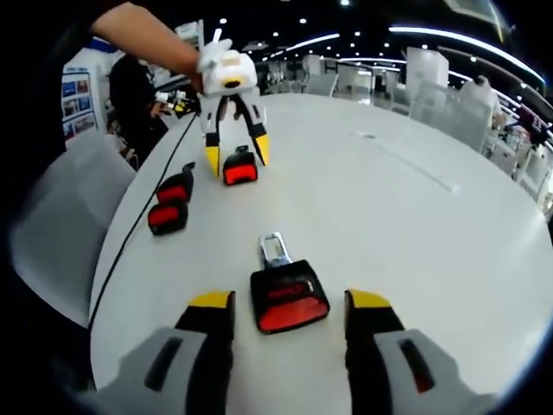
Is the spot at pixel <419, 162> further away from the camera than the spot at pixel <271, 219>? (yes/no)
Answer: Yes.
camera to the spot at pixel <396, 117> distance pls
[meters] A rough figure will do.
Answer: 0.67 m.
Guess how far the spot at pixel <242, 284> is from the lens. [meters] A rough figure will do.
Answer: 0.15 m.
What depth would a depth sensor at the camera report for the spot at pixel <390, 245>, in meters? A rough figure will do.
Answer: 0.16 m.
